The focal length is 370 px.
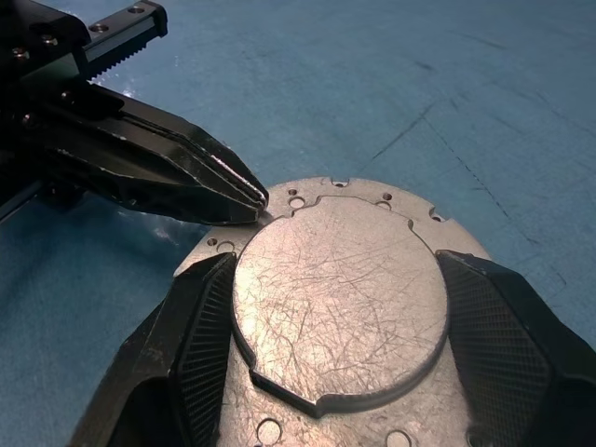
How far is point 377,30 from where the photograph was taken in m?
0.27

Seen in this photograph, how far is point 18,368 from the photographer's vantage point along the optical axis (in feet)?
0.41

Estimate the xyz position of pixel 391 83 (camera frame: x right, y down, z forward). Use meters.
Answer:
(0.060, -0.089, 0.229)

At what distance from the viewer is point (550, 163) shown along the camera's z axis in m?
0.19

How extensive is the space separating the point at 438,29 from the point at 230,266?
265 mm

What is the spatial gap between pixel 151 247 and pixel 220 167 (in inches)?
2.60

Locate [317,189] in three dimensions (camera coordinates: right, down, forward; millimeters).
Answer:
(7, -12, 123)

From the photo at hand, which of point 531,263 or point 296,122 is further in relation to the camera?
point 296,122

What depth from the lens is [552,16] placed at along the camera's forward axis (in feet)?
0.95

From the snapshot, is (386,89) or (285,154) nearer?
(285,154)

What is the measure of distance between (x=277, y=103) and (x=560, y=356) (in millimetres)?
189

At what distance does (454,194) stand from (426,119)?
56mm

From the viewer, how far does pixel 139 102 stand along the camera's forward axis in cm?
12.2

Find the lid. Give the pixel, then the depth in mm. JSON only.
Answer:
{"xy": [340, 303], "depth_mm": 90}

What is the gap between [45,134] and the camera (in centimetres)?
10.9

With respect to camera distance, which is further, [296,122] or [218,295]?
[296,122]

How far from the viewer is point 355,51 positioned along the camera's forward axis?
0.25 metres

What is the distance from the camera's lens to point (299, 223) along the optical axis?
0.11 metres
